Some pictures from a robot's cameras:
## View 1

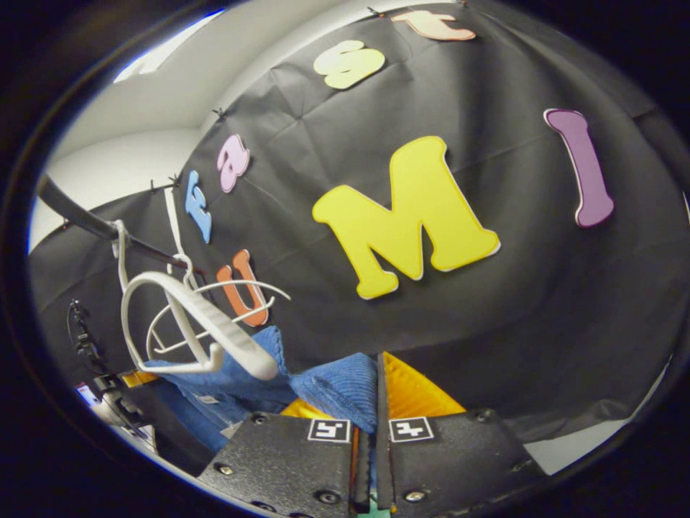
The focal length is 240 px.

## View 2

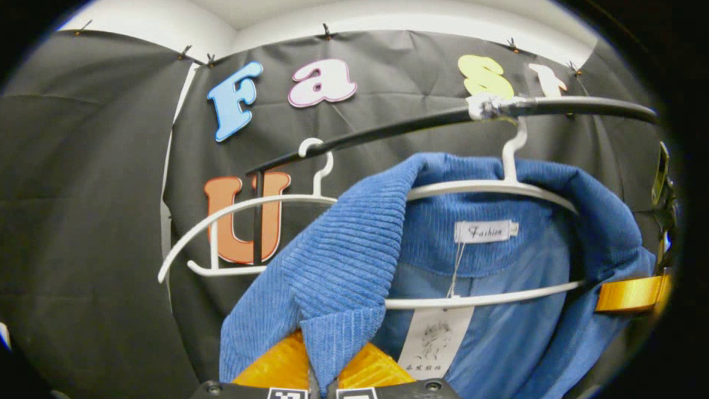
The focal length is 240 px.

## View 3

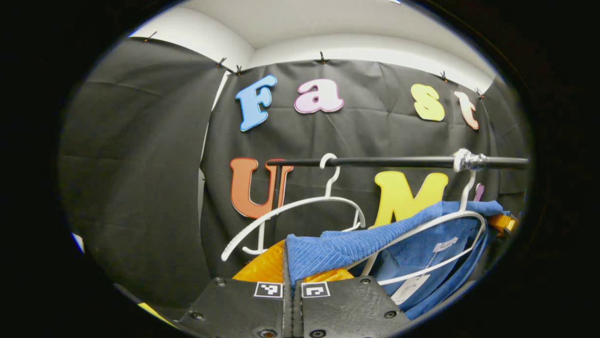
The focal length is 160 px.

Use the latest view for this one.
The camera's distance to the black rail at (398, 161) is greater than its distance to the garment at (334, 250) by 0.080 m.
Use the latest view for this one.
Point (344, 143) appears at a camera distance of 0.580 m.
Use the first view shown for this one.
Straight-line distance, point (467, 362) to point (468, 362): 0.004 m.
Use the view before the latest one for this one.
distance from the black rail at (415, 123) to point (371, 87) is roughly 0.522 m
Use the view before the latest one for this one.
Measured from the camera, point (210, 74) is 0.710 m away.
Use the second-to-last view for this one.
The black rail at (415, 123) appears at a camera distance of 0.201 m.
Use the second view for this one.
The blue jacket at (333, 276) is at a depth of 0.108 m.
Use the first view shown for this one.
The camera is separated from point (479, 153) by 0.337 m.
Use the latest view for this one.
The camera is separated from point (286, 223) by 0.588 m.
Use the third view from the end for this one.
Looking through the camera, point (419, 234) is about 0.436 m away.
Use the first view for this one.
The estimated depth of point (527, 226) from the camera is 0.324 m.
